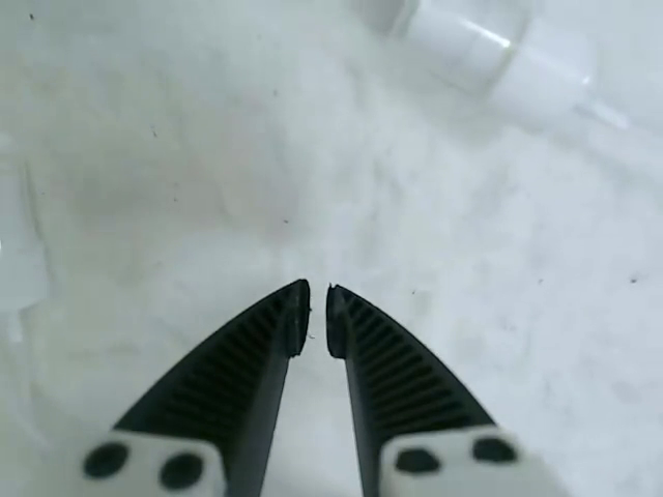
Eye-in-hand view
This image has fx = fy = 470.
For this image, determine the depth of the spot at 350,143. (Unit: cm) about 13.1 cm
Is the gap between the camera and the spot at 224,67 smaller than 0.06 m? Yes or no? no
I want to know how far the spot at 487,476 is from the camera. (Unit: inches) about 2.9 in
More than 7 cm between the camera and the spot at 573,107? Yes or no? yes
